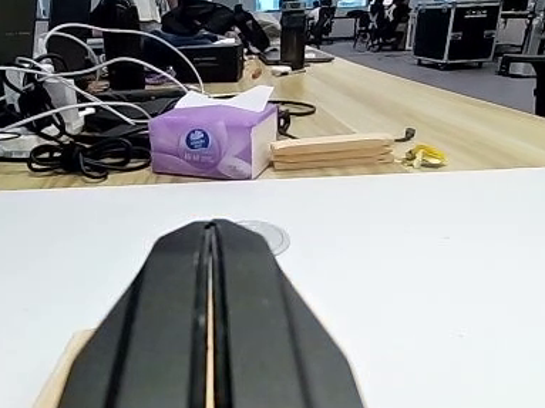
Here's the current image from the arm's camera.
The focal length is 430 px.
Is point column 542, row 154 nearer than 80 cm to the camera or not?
yes
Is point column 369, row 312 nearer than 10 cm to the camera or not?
no
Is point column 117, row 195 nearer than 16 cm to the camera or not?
no
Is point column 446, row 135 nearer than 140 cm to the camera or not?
yes
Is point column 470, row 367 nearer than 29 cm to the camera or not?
yes
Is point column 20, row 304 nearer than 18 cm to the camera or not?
no
